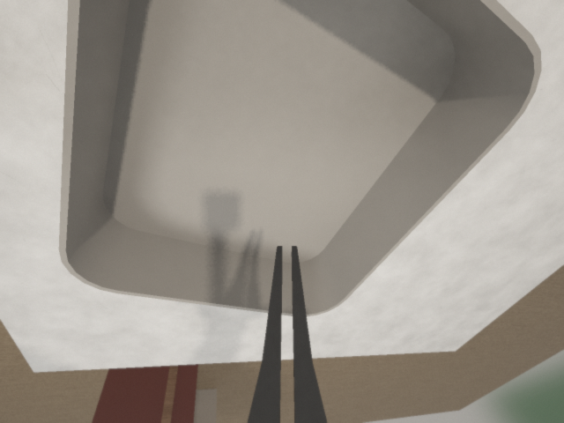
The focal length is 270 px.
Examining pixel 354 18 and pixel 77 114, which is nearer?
pixel 77 114

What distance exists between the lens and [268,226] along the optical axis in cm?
33.6

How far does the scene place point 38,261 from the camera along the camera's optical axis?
31.7 centimetres

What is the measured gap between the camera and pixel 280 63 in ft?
0.741

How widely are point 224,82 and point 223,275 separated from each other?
0.204 meters

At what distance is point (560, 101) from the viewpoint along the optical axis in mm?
295

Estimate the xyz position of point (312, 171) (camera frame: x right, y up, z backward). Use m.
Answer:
(0.033, 0.044, -0.296)

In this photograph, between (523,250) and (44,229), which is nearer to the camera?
(44,229)

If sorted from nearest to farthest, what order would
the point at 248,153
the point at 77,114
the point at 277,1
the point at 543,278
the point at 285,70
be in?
the point at 77,114 → the point at 277,1 → the point at 285,70 → the point at 248,153 → the point at 543,278

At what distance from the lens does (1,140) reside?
23.2 centimetres

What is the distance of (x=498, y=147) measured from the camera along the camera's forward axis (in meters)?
0.320

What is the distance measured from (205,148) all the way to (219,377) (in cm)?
265.0

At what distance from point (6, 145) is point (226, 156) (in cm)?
18.7

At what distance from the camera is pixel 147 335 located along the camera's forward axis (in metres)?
0.446

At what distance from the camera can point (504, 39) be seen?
17.9 centimetres

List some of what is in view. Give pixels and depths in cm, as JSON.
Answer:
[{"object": "bin", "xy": [273, 137], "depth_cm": 26.5}]

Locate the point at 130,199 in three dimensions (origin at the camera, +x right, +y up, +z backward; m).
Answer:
(-0.158, 0.012, -0.283)

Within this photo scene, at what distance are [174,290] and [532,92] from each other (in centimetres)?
33.7
